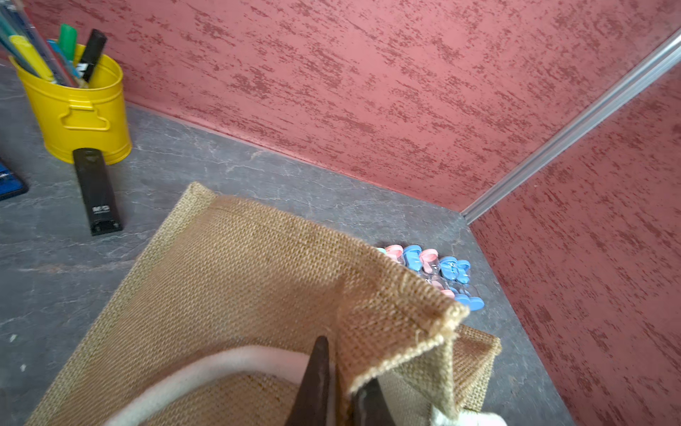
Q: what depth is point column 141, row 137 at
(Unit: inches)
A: 16.1 inches
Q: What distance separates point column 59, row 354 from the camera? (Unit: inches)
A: 9.0 inches
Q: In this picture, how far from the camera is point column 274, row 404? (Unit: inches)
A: 4.0 inches
